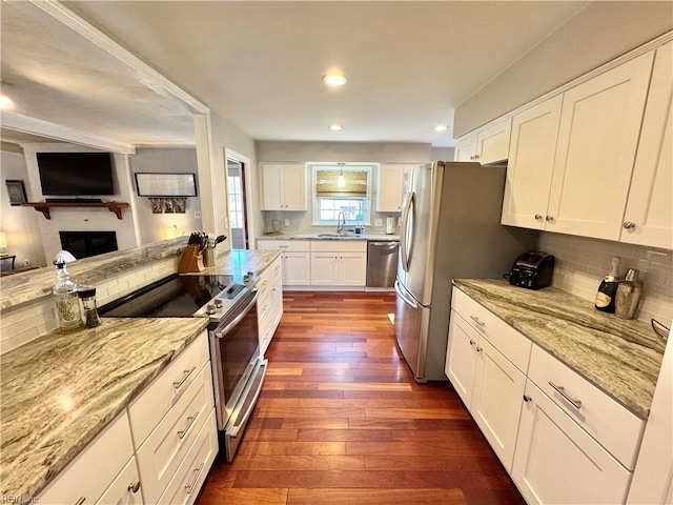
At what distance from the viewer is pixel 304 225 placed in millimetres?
4887

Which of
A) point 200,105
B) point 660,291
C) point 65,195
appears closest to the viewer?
point 660,291

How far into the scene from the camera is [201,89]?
2.26m

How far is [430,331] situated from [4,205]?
7.33m

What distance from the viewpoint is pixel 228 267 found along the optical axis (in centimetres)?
234

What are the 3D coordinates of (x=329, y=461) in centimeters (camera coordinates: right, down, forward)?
(-4, 121, 156)

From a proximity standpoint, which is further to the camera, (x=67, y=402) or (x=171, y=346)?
(x=171, y=346)

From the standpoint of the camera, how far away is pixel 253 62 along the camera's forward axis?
180cm

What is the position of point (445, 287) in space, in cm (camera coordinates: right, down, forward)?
(83, 27, 206)

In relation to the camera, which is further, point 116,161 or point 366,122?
point 116,161

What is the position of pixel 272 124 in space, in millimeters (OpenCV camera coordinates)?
(-787, -1580, 3340)

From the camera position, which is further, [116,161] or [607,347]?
[116,161]

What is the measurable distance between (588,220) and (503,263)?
2.52ft

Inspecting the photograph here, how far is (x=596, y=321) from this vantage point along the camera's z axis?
4.29ft

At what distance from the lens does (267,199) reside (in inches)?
179

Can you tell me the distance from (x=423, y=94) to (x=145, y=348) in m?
2.62

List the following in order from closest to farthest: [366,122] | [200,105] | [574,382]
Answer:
[574,382], [200,105], [366,122]

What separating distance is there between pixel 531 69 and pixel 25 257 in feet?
25.8

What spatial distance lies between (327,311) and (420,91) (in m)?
2.69

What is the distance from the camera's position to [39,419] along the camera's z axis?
71 centimetres

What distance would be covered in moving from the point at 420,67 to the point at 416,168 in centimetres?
70

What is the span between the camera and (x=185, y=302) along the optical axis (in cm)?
156

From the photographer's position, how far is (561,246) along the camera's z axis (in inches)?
71.8
